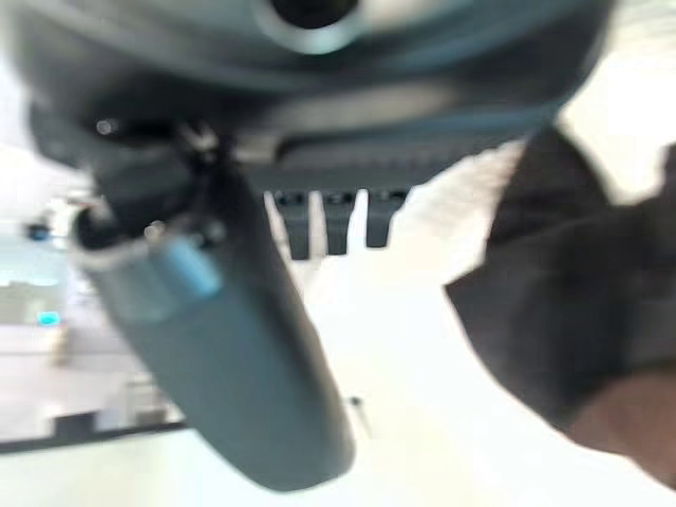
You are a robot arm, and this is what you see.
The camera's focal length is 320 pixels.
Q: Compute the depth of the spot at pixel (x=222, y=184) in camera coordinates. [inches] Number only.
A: 2.5
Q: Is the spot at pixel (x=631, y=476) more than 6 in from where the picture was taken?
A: yes
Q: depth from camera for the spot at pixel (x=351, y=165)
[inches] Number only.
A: 2.9
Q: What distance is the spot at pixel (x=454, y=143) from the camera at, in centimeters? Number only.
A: 6.8
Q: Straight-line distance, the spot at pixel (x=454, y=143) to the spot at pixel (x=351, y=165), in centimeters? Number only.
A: 2.3
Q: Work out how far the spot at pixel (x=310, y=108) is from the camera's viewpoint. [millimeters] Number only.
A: 61
